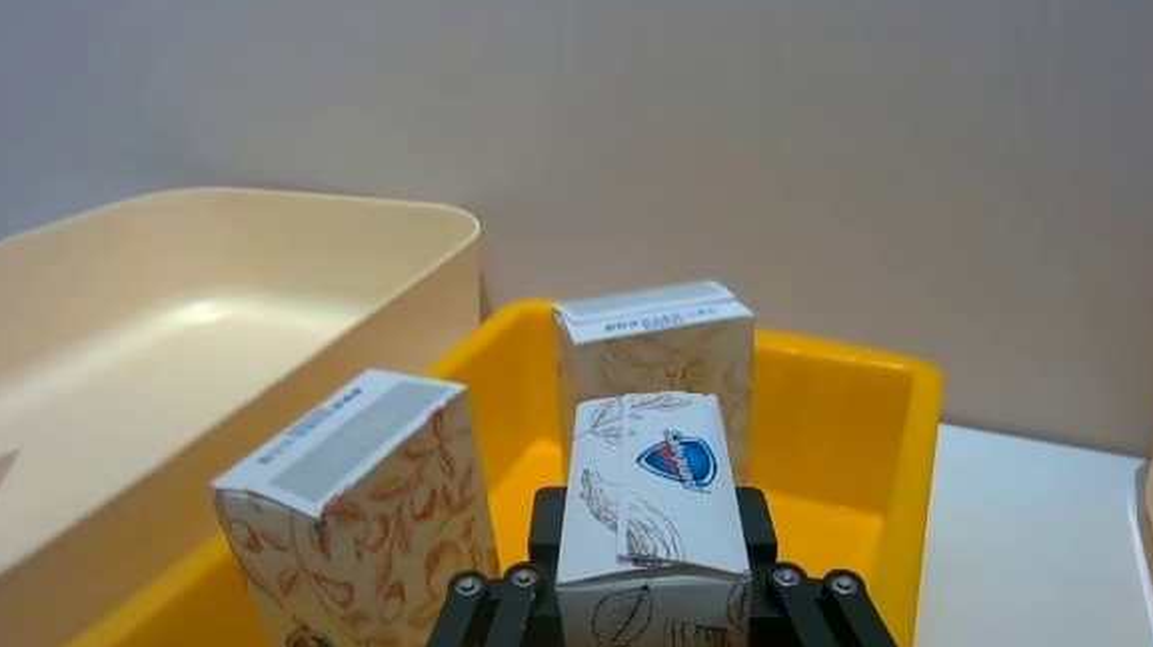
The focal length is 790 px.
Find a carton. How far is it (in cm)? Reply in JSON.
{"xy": [352, 516], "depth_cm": 17.9}
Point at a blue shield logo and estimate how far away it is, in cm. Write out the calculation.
Position in the image: (682, 460)
Edges: (655, 446), (714, 473)
Size in pixels = sqrt((714 - 655)**2 + (473 - 446)**2) = 65 px
True size ~ 1.4 cm
Distance from the camera = focal length * true size / size in pixels = 790 * 1.4 / 65 = 17.0 cm
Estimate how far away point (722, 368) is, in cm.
25.7
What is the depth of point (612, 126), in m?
0.39
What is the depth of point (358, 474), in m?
0.18
